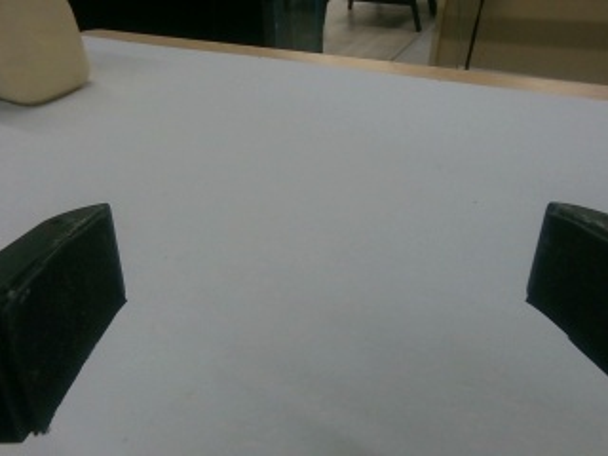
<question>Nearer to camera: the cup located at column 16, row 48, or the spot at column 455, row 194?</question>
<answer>The spot at column 455, row 194</answer>
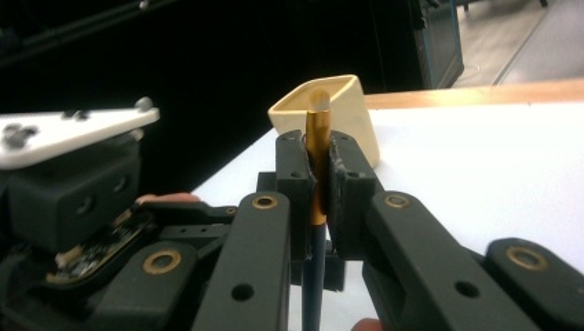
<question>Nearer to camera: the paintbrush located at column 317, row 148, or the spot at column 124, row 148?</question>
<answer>The paintbrush located at column 317, row 148</answer>
